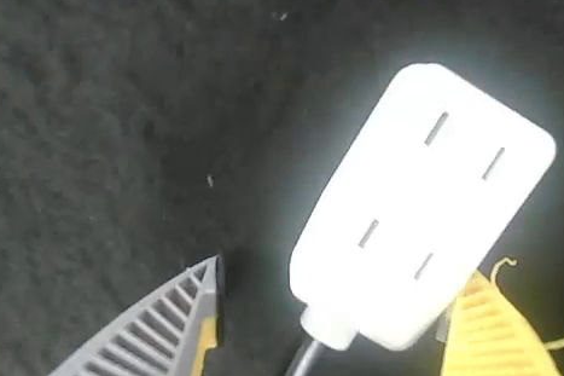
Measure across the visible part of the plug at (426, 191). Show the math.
Real size ≈ 5.5 cm
Edges: (329, 345), (488, 95)
Apparent size = √((488 − 329)² + (345 − 95)²) = 296 px
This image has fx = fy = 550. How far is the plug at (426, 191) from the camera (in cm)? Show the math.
Depth = focal length × real size / apparent size = 550 × 5.5 / 296 = 10.2 cm
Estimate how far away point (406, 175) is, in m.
0.10
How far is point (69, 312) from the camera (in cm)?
13.0
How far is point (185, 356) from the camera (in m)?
0.10
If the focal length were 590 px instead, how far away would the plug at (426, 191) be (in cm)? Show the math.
Depth = focal length × real size / apparent size = 590 × 5.5 / 296 = 11.0 cm
